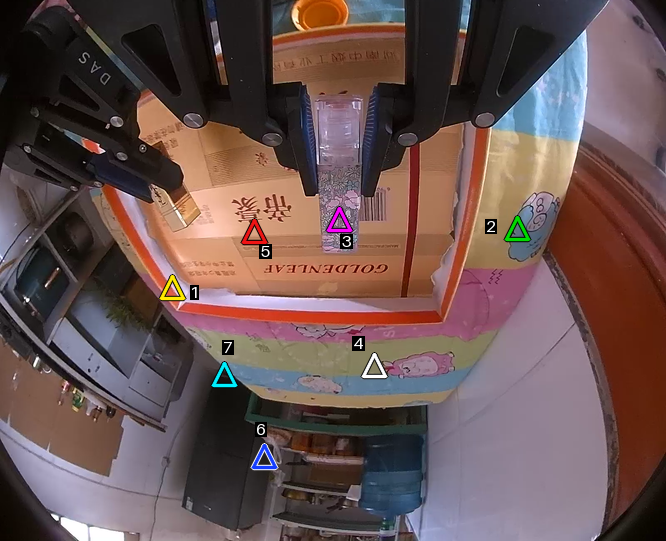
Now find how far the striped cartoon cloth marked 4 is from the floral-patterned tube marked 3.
I get 322 millimetres.
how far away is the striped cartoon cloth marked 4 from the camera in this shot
Around 377 millimetres.
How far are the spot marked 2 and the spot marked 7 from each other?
I'd say 2555 millimetres.
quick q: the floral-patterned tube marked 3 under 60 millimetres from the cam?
No
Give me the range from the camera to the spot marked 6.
Roughly 1613 millimetres.
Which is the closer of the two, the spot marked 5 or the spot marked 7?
The closer one is the spot marked 5.
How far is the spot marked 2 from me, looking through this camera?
That's 180 millimetres.
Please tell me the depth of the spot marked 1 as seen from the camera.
The depth is 256 millimetres.
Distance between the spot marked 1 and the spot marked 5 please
147 millimetres
